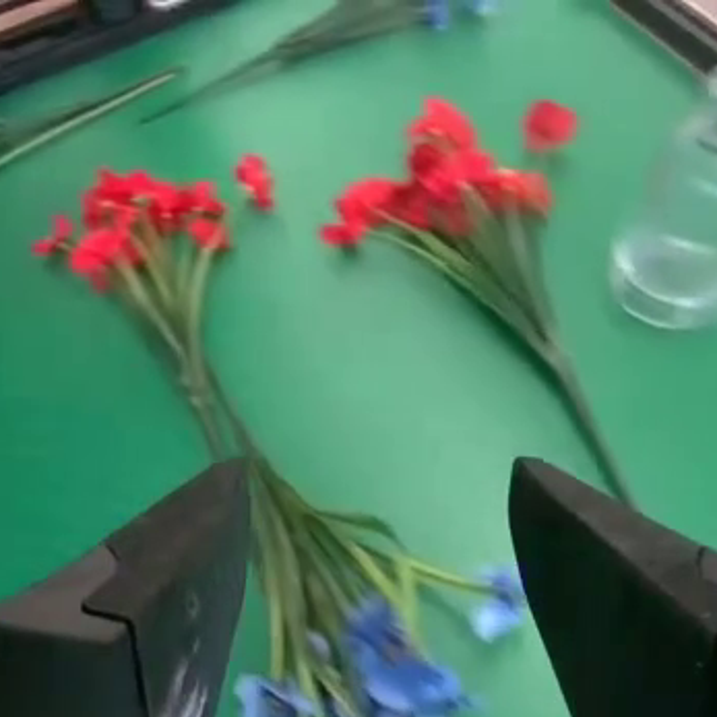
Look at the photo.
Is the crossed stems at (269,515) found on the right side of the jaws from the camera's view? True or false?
False.
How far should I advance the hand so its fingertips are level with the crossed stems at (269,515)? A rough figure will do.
19 centimeters.
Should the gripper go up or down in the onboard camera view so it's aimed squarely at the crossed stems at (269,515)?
Down.
